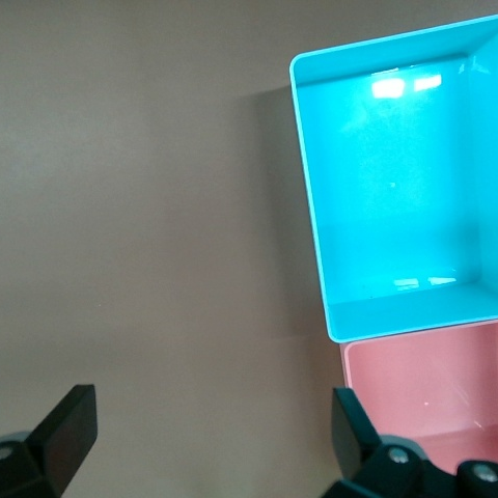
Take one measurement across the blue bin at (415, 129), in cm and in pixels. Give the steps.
Actual size ≈ 31.8 cm
Opposite edges: (407, 33), (450, 323)
Size in the image = √((450 − 407)² + (323 − 33)²) = 293 px
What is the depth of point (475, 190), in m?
0.53
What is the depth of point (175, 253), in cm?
55.1
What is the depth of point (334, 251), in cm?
54.8
